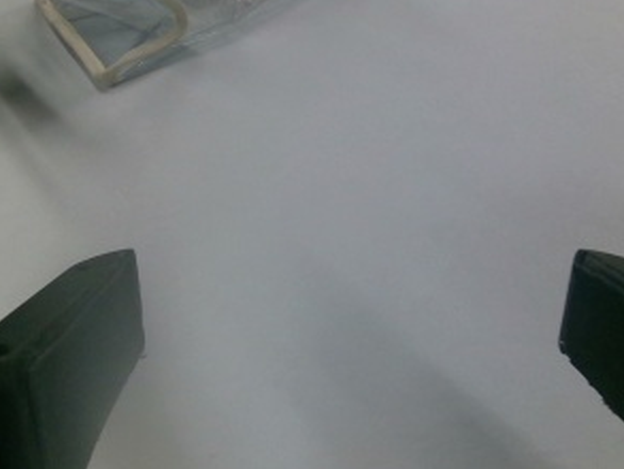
Guess how far the surface at <448, 212> is from the lens.
18.6cm
Guess how far the surface at <226, 280> is from the lens.
18.5cm
Guess how far the surface at <582, 227> is from the lens.
17.2cm
